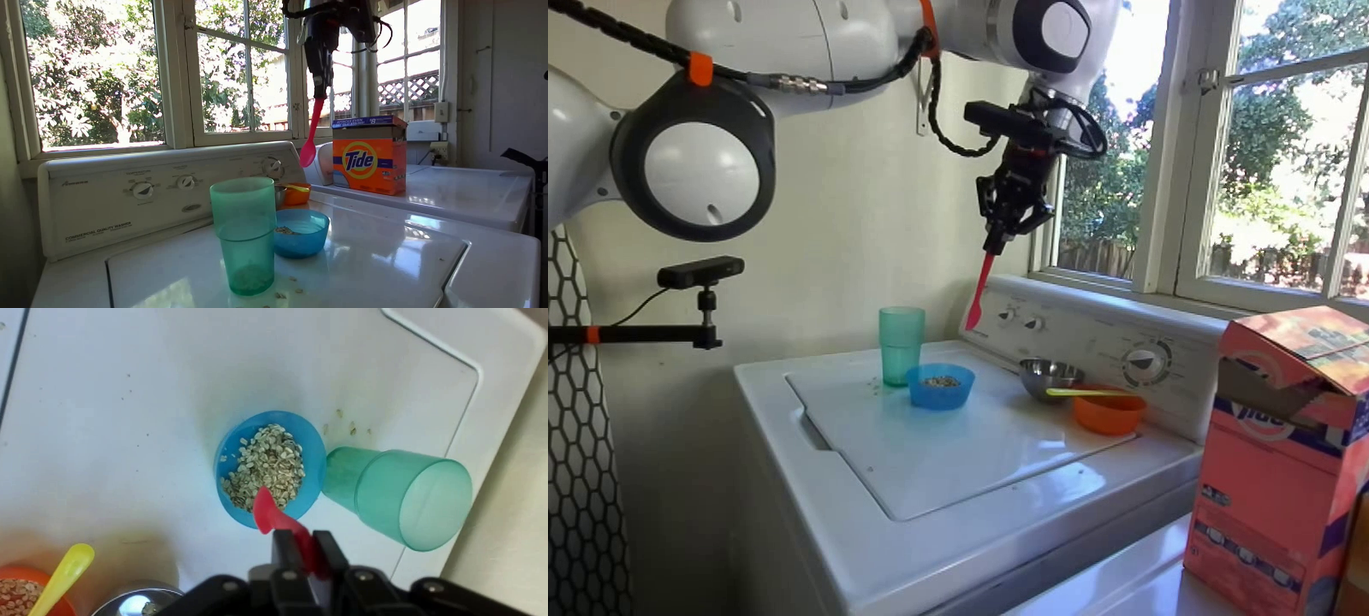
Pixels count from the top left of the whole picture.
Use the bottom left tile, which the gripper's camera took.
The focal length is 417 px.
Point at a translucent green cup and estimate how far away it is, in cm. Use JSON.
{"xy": [385, 483], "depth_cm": 37.6}
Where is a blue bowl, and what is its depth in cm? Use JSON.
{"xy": [316, 472], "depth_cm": 44.9}
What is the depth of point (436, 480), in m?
0.360
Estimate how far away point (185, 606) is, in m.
0.110
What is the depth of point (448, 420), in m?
0.532
